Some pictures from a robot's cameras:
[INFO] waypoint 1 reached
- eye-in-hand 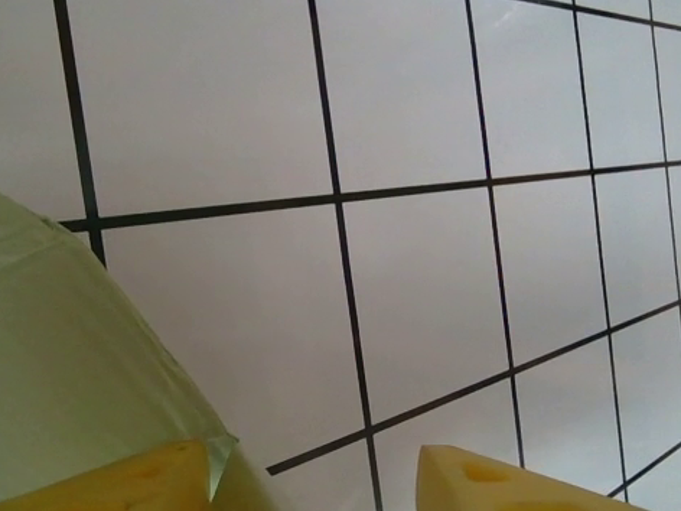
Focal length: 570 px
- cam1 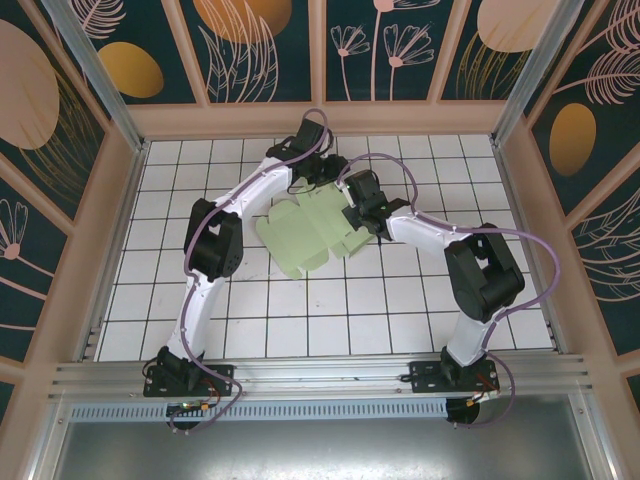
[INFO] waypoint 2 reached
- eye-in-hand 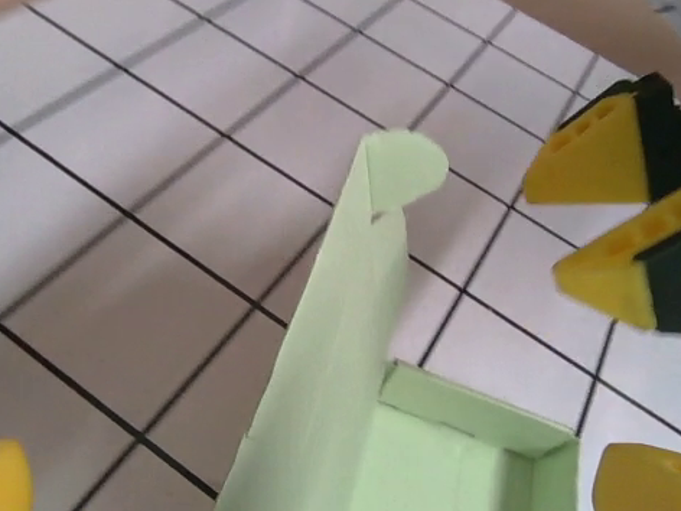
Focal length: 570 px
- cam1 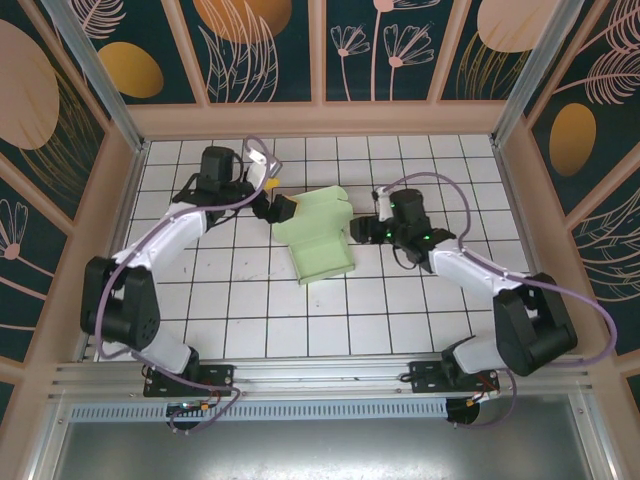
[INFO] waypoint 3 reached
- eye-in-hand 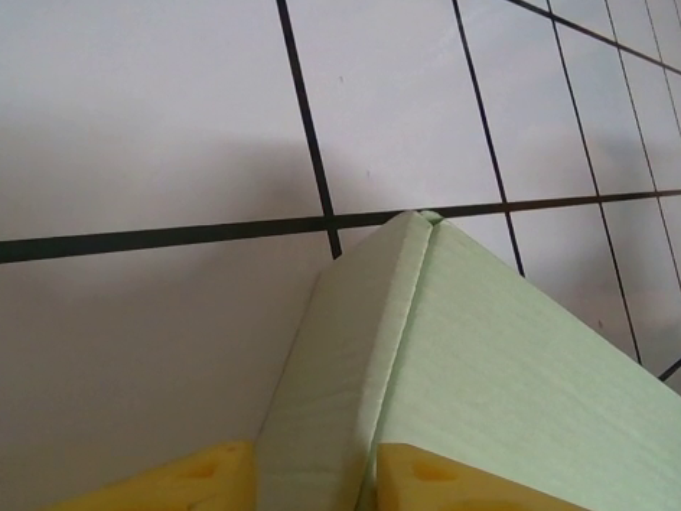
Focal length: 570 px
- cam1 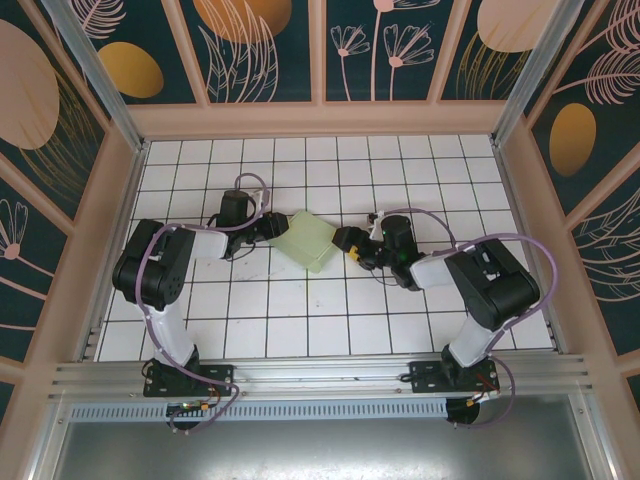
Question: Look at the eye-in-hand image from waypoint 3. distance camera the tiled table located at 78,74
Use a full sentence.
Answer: Judging by eye, the tiled table located at 78,74 is 11.4 cm from the camera.

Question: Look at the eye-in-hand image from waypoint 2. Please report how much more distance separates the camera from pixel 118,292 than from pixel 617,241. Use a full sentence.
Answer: How much farther pixel 118,292 is than pixel 617,241 from the camera: 10.1 cm.

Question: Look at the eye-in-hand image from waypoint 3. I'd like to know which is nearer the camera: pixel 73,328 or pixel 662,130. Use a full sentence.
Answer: Weighing pixel 73,328 against pixel 662,130 for camera distance, the nearer is pixel 73,328.

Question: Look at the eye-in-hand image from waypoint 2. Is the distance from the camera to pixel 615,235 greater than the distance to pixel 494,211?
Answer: No.

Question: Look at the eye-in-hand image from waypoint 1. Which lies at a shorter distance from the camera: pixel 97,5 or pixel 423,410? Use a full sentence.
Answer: Checking pixel 97,5 against pixel 423,410, the one with less depth is pixel 97,5.

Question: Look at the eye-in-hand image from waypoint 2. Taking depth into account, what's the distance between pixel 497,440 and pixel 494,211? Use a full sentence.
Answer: Measured point to point, pixel 497,440 and pixel 494,211 are 18.4 cm apart.

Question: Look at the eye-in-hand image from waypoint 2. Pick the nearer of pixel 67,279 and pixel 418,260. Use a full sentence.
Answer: Out of pixel 67,279 and pixel 418,260, closest to the camera is pixel 67,279.

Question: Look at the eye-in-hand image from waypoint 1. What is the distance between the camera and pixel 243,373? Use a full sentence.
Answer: Seen from the camera, pixel 243,373 lies at a depth of 21.0 cm.

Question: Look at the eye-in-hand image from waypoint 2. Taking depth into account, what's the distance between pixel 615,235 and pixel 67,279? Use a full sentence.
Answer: The estimated distance from pixel 67,279 to pixel 615,235 is 27.5 cm.

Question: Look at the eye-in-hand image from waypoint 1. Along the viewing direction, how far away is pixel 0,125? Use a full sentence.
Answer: Pixel 0,125 has a depth from the camera of 16.3 cm.

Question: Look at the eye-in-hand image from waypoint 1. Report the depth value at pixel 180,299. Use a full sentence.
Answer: Relative to the camera, pixel 180,299 sits at a depth of 19.6 cm.

